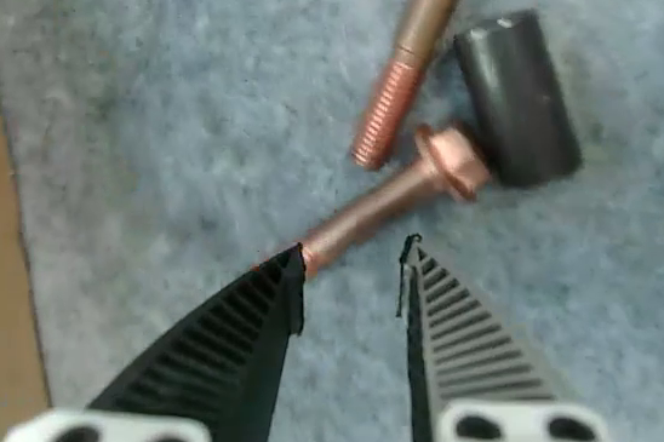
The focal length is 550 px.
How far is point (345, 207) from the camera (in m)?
0.136
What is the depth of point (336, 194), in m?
0.139
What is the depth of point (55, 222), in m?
0.158
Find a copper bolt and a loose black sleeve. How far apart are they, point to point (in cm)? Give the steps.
Copper bolt: pixel (404, 193), depth ≈ 12.7 cm
Loose black sleeve: pixel (517, 101), depth ≈ 11.1 cm
Gap across the image ≈ 2.8 cm
Depth gap = 12.7 - 11.1 = 1.6 cm
Straight-line distance = √(gap across the image² + depth gap²) = √(2.8² + 1.6²) = 3.2 cm
